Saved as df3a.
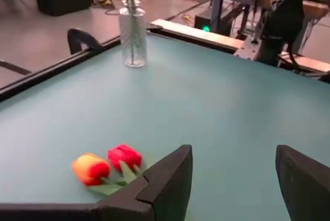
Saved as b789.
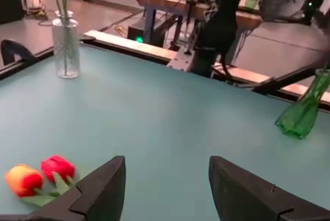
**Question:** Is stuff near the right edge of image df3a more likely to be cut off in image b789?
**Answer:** No

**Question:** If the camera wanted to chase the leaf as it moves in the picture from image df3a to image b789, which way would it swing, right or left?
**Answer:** Left

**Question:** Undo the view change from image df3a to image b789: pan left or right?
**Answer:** Left

